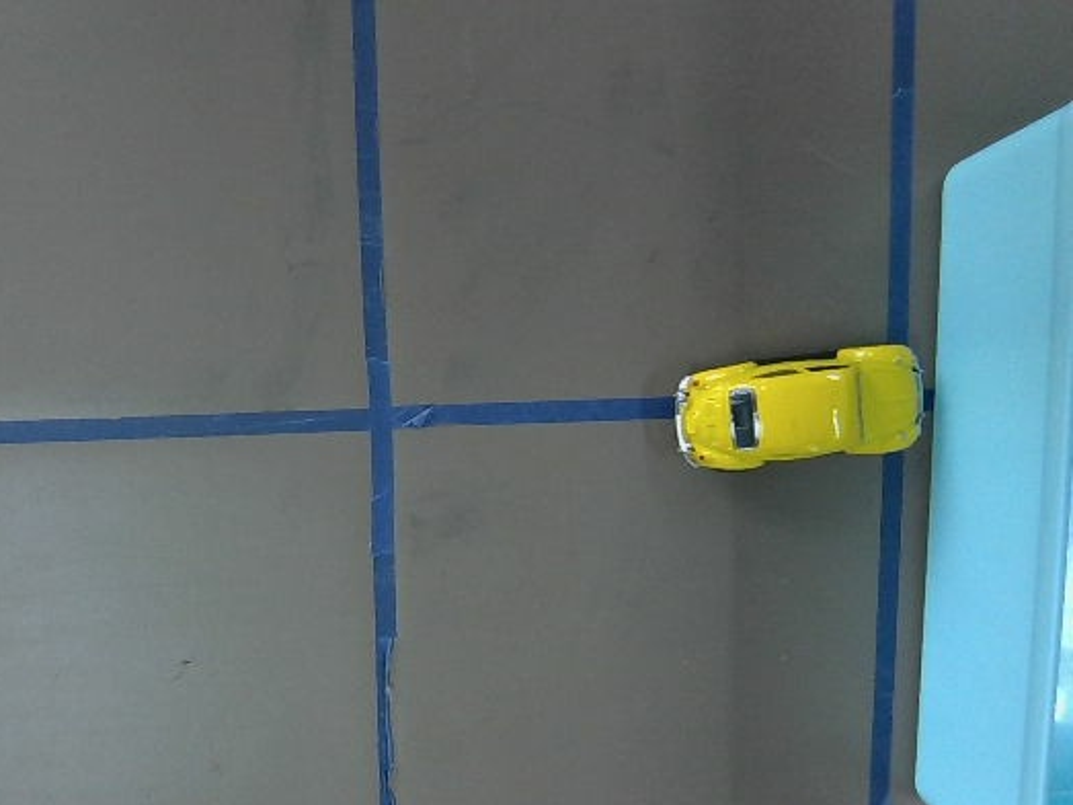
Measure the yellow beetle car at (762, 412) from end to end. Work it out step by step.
Actual span: about 10.3 cm
Edge pixels: (675, 423), (922, 394)
Apparent span = sqrt((922 - 675)^2 + (423 - 394)^2) = 249 px
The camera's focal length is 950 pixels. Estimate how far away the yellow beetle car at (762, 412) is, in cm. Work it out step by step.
Distance = focal length * actual span / apparent span = 950 * 10.3 / 249 = 39.3 cm
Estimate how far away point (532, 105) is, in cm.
41.5
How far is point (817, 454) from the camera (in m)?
0.408
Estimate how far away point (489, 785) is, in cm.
45.8
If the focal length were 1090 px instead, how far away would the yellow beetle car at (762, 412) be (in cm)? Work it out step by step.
Distance = focal length * actual span / apparent span = 1090 * 10.3 / 249 = 45.1 cm
